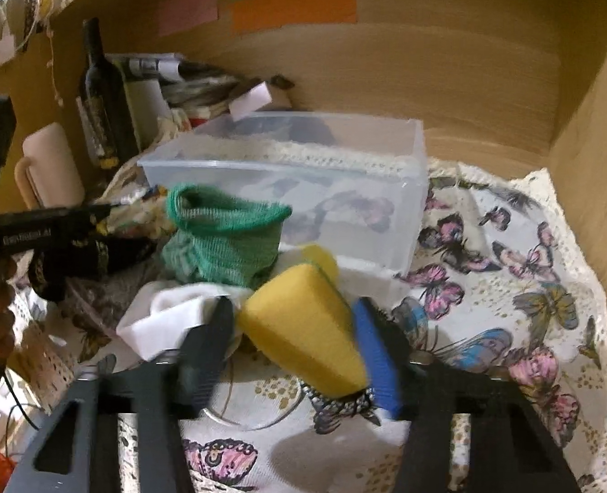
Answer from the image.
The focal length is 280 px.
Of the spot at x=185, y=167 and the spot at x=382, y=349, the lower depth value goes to the spot at x=382, y=349.
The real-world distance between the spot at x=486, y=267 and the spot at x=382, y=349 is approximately 17.1 centimeters.
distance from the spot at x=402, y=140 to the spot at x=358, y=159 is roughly 6.5 centimeters
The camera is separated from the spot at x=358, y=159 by 33.4 centimeters.
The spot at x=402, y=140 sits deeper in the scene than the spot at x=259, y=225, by 16.1 centimeters.
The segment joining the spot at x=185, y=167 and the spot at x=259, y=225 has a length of 12.7 centimeters.
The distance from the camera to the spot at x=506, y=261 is 19.9 centimeters.
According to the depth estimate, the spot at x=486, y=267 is 19.5 centimeters from the camera.
